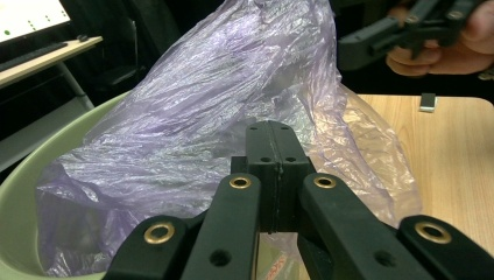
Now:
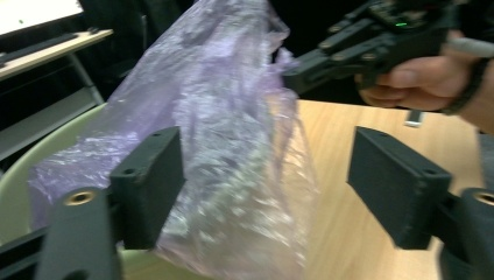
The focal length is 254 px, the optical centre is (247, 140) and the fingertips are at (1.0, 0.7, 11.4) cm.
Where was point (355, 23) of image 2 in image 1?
out of view
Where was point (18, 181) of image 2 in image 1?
[16, 192]
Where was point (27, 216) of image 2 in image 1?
[34, 235]
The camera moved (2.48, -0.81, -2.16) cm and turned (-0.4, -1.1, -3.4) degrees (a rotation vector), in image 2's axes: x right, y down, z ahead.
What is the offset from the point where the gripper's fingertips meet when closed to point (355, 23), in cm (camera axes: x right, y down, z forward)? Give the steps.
In image 1: out of view, so can't triangulate
Estimated depth ≈ 21.9 cm
Right of the camera ≈ 9.5 cm
Down from the camera ≈ -10.1 cm
From the fingertips = (right, down, depth) − fingertips = (9.5, -10.1, 21.9) − (1.0, 0.7, 11.4) = (8.5, -10.8, 10.5) cm
Would closing now pinch that exact spot? no
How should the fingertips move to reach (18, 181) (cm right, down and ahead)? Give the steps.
In image 1: (16, 192)
Lens distortion: small
With the camera's turn undone = (16, 192) rotated by (0.4, 1.1, 3.4) degrees = (22, 176)
Parallax in y = 176 − 181 = -5 px, too small to triangulate
Estimated depth ≈ 20.1 cm
Right of the camera ≈ -18.3 cm
Down from the camera ≈ 3.3 cm
From the fingertips = (right, down, depth) − fingertips = (-18.3, 3.3, 20.1) − (1.0, 0.7, 11.4) = (-19.3, 2.6, 8.7) cm
Would closing now pinch that exact spot? no
